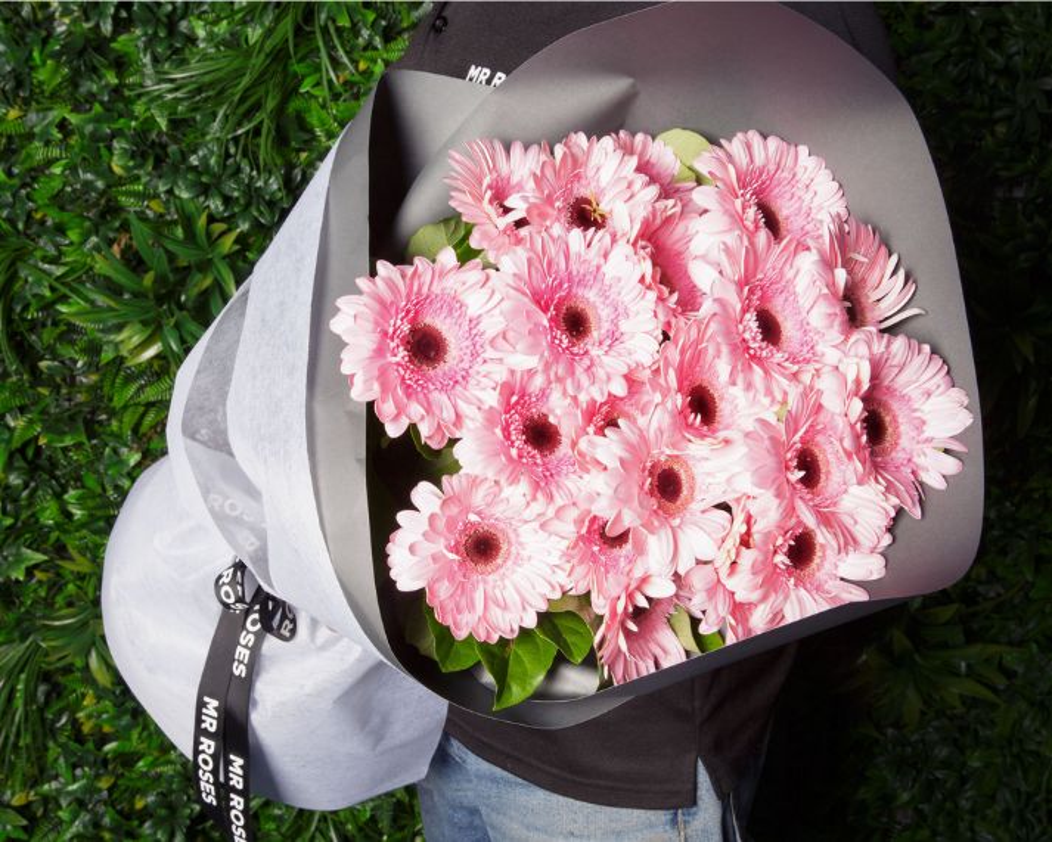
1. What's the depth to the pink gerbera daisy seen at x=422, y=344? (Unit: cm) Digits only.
82.3
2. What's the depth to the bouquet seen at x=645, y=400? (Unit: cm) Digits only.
81.5
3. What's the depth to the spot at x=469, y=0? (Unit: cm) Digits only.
116.6
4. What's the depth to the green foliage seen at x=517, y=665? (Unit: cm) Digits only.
88.5
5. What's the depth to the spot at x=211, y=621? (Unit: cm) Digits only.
115.8
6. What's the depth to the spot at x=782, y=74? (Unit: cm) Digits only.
88.6
